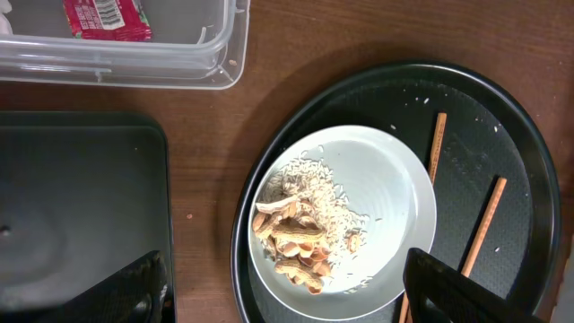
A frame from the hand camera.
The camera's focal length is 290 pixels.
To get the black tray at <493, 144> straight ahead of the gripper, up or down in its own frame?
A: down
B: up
A
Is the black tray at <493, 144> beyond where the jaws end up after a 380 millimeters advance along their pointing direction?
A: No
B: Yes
A
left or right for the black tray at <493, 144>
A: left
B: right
B
